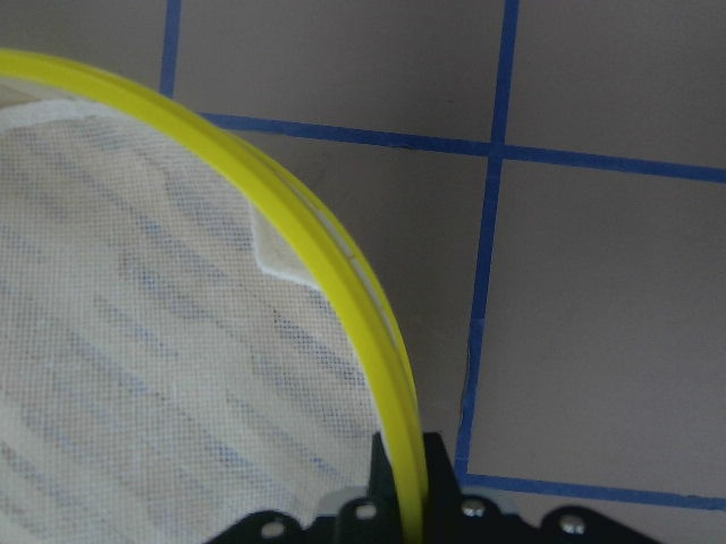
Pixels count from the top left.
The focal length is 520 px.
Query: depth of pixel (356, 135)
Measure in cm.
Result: Approximately 36.8 cm.
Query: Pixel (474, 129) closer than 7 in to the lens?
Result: Nope.
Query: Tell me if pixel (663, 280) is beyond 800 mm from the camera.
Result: Nope.
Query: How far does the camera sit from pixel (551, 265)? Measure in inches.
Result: I'd estimate 14.7 in.
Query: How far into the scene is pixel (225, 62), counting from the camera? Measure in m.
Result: 0.366 m.
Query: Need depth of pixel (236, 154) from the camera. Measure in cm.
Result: Maybe 10.2 cm.
